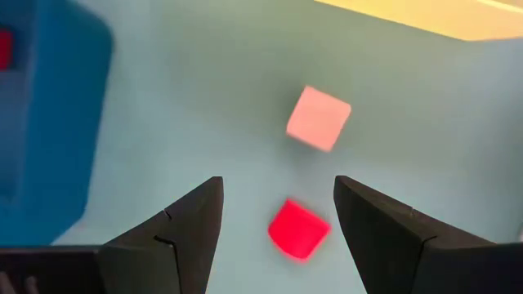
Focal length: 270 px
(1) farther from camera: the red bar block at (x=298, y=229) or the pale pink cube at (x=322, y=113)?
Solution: The red bar block
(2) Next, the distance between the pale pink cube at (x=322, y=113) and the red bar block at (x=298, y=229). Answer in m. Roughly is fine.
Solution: 0.09 m
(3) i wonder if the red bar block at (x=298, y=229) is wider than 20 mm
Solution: Yes
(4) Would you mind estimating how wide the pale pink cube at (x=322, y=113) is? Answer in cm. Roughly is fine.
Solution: 3 cm
